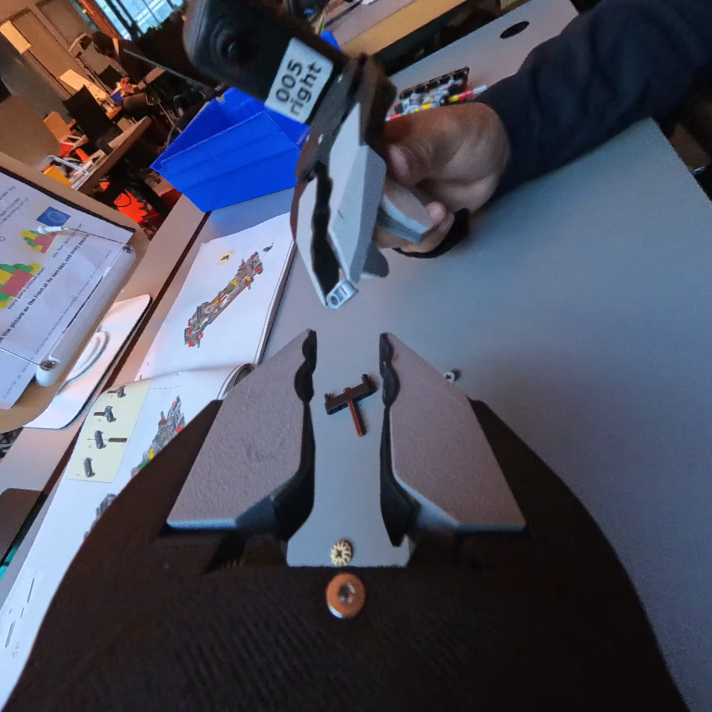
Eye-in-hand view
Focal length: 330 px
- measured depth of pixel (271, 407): 90 mm
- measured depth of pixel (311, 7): 739 mm
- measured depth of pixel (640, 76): 240 mm
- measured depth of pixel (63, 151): 3602 mm
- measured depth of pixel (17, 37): 4724 mm
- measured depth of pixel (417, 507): 67 mm
